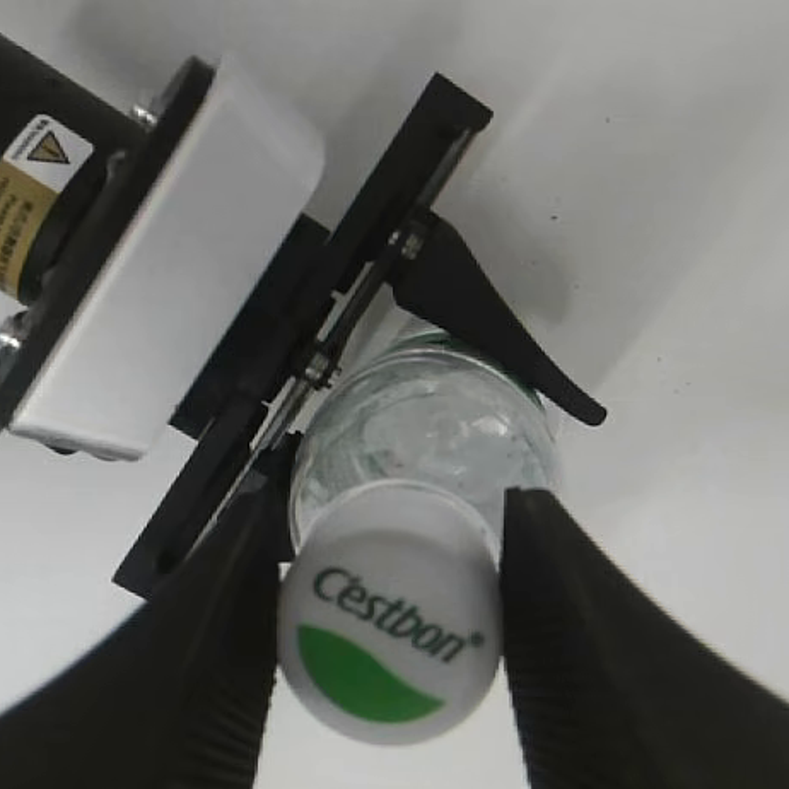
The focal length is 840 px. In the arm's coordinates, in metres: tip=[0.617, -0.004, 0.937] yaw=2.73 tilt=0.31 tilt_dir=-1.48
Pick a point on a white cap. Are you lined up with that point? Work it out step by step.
White cap: pixel (390, 646)
Going straight down, the gripper lands at: (394, 553)
Error right in the picture ≈ 0.002 m
Error up in the picture ≈ -0.002 m
Picture right, in the arm's axes = (cos(yaw), sin(yaw)) = (cos(2.73), sin(2.73)) = (-0.916, 0.400)
Picture up, in the arm's axes = (-sin(yaw), cos(yaw)) = (-0.400, -0.916)
Move = error right * picture right + error up * picture up = 0.002 * (-0.916, 0.400) + (-0.002) * (-0.400, -0.916) = (-0.001, 0.003) m
Target = tip + move = (0.617, -0.004) + (-0.001, 0.003) = (0.616, -0.001) m
Length of the move = sqrt((-0.001)^2 + 0.003^2) = 0.003 m
Lined up (within 0.02 m)? 0.003 < 0.02, so yes
